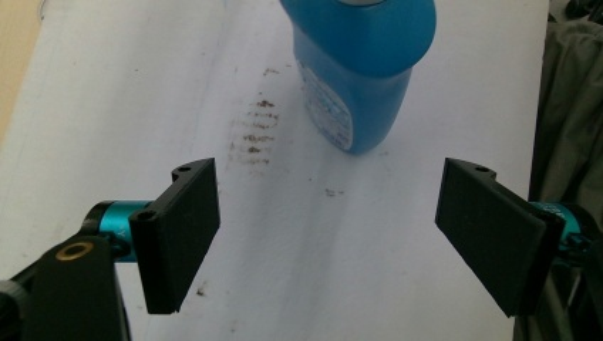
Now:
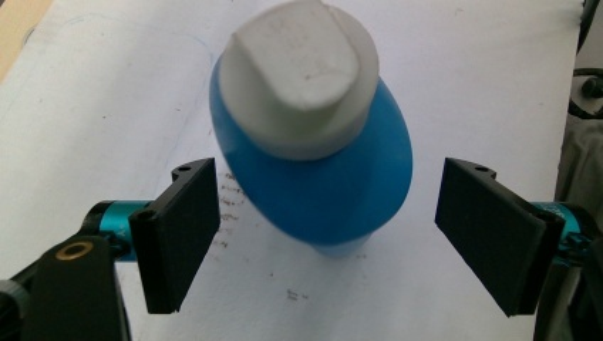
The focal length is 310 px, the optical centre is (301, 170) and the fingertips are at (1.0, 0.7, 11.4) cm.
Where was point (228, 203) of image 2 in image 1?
[263, 127]
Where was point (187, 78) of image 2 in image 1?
[205, 24]
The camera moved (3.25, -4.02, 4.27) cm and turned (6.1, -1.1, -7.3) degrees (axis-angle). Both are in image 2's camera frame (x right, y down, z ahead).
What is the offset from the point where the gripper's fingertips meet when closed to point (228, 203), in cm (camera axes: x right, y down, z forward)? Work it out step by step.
Match in image 1: (263, 127)
Lens distortion: small
Corrected for the turn = (263, 127) rotated by (-6.1, 1.1, 7.3) degrees = (273, 156)
Parallax in y = 156 - 203 = -47 px
Pixels from centre = 156 - 170 = -14 px
Depth = (focal length * move down - pixels from centre * move ahead) / parallax = (310 * (-4.02) - (-14) * 4.27) / (-47) = (-1246.2 - (-59.78)) / (-47) = -1186.42 / (-47) = 25.2 cm
Right of the camera = (x - centre x) * depth / focal length = (228 - 301) * 25.2 / 310 = -5.9 cm
Down from the camera = (y - centre y) * depth / focal length = (203 - 170) * 25.2 / 310 = 2.7 cm
From the fingertips = (right, down, depth) - fingertips = (-5.9, 2.7, 25.2) - (1.0, 0.7, 11.4) = (-6.9, 2.0, 13.8) cm
Would closing now pinch that exact spot? no
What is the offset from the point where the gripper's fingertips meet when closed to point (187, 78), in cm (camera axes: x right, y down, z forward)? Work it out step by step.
Match in image 1: (205, 24)
Lens distortion: small
Corrected for the turn = (205, 24) rotated by (-6.1, 1.1, 7.3) degrees = (232, 53)
Parallax in x = 232 - 187 = 45 px
Pixels from centre = 232 - 301 = -69 px
Depth = (focal length * move right - pixels from centre * move ahead) / parallax = (310 * 3.25 - (-69) * 4.27) / 45 = (1007.5 - (-294.63)) / 45 = 1302.13 / 45 = 28.9 cm
Right of the camera: about -10.8 cm
Down from the camera: about -8.6 cm
From the fingertips = (right, down, depth) - fingertips = (-10.8, -8.6, 28.9) - (1.0, 0.7, 11.4) = (-11.8, -9.3, 17.5) cm
Would closing now pinch that exact spot? no
